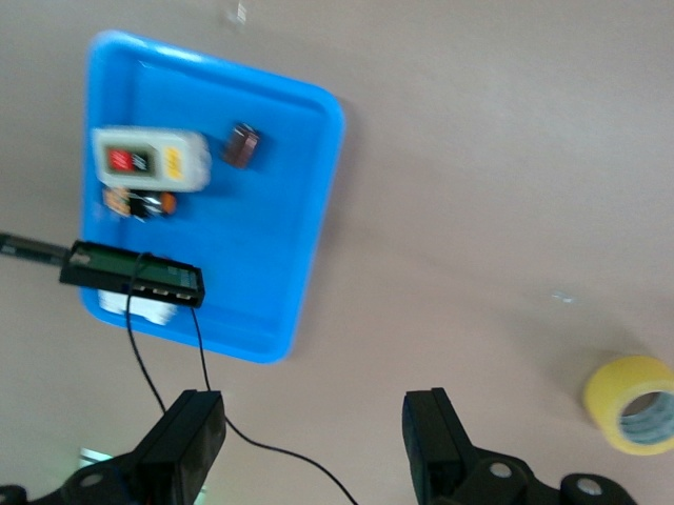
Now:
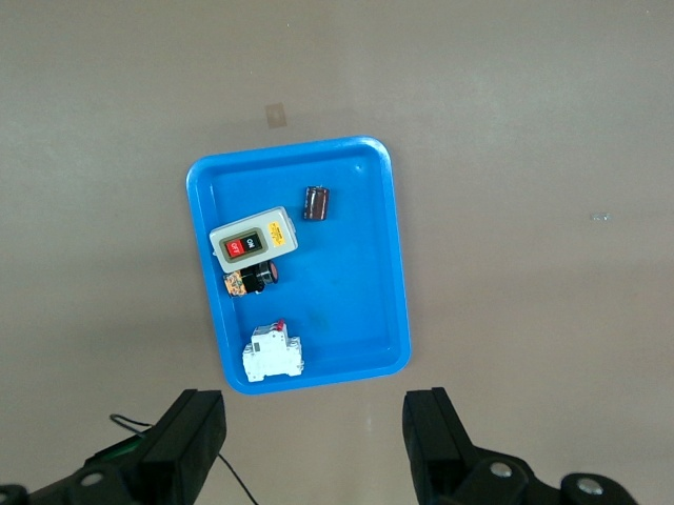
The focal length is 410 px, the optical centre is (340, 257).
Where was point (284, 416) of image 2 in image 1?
[140, 353]
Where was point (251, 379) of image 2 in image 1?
[103, 306]
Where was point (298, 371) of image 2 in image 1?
[161, 321]
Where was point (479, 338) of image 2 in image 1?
[372, 363]
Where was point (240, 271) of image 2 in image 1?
[127, 189]
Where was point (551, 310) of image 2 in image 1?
[460, 368]
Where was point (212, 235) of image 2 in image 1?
[96, 131]
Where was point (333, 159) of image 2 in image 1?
[281, 100]
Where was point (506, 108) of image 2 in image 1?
[512, 127]
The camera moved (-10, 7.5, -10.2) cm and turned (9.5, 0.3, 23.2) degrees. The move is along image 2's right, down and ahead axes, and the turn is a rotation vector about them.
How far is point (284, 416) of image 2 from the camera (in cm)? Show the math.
Same point in image 1: (140, 353)
Lens distortion: small
Corrected for the turn = (140, 353) rotated by (-9.5, -0.3, -23.2) degrees = (195, 506)
Parallax in y = 506 - 416 = 90 px
Pixels from centre = 506 - 257 = 249 px
Depth = (focal length * move down - pixels from centre * move ahead) / parallax = (410 * 7.5 - 249 * (-10.2)) / 90 = (3075 - (-2539.8)) / 90 = 5614.8 / 90 = 62.4 cm
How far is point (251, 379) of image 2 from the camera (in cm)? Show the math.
Same point in image 1: (103, 306)
Lens distortion: small
Corrected for the turn = (103, 306) rotated by (-9.5, -0.3, -23.2) degrees = (142, 472)
Parallax in x = 142 - 251 = -109 px
Pixels from centre = 142 - 340 = -198 px
Depth = (focal length * move right - pixels from centre * move ahead) / parallax = (410 * (-10) - (-198) * (-10.2)) / (-109) = (-4100 - 2019.6) / (-109) = -6119.6 / (-109) = 56.1 cm
